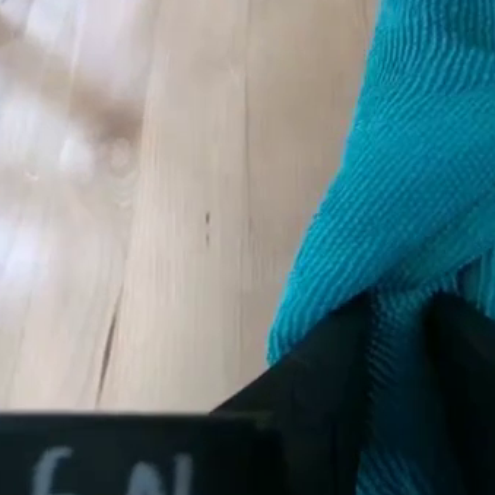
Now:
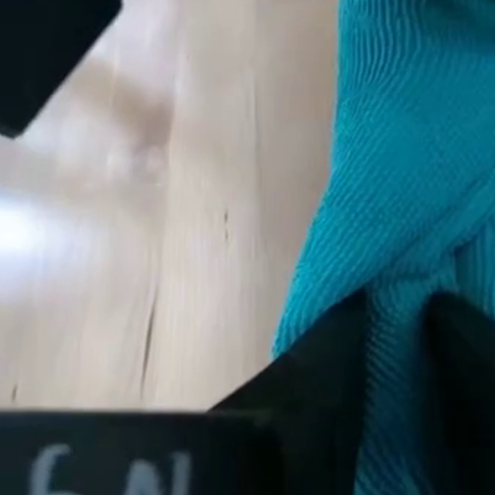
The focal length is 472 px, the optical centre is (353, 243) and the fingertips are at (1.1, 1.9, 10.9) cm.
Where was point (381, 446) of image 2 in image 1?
[383, 449]
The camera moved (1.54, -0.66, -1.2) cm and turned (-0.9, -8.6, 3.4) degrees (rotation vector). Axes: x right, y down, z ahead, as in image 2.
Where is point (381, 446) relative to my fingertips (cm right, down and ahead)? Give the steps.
Same point in image 1: (383, 449)
Lens distortion: small
Without the rotation = (383, 449) rotated by (0.9, 8.6, -3.4) degrees = (467, 441)
Parallax in x = 467 - 381 = 86 px
Pixels from centre = 467 - 353 = 114 px
Depth = (focal length · move right - pixels from centre · move ahead) / parallax = (472 · 1.54 - 114 · (-1.2)) / 86 = (726.88 - (-136.8)) / 86 = 863.68 / 86 = 10.0 cm
Right of the camera = (x - centre x) · depth / focal length = (381 - 353) · 10.0 / 472 = 0.6 cm
Down from the camera = (y - centre y) · depth / focal length = (446 - 243) · 10.0 / 472 = 4.3 cm
Offset = (right, down, depth) - fingertips = (0.6, 4.3, 10.0) - (1.1, 1.9, 10.9) = (-0.5, 2.4, -0.9) cm
Between the fingers? no
